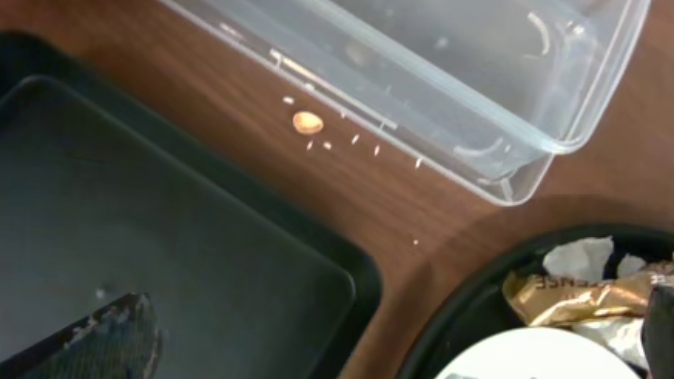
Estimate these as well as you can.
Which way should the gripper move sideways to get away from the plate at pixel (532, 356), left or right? left
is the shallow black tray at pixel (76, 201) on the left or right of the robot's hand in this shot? left
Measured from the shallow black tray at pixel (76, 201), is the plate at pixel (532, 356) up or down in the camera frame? down
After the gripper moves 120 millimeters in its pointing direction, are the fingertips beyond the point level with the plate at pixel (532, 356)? no
